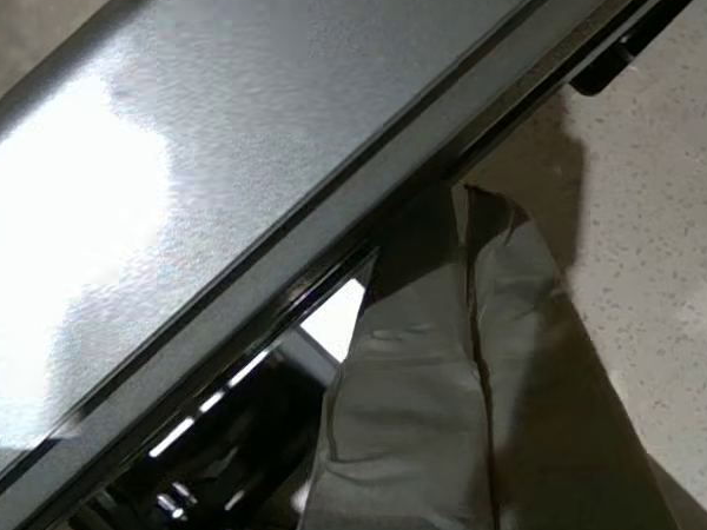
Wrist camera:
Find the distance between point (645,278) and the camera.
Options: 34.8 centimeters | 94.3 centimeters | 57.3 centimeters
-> 34.8 centimeters
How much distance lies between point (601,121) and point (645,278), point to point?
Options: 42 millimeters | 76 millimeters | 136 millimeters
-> 76 millimeters
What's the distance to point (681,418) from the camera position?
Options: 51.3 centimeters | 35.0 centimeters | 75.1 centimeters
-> 35.0 centimeters
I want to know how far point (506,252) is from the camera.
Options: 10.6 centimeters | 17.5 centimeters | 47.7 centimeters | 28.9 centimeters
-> 10.6 centimeters
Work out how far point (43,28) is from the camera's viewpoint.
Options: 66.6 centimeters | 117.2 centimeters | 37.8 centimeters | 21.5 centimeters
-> 117.2 centimeters
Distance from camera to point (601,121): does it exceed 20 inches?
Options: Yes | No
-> No
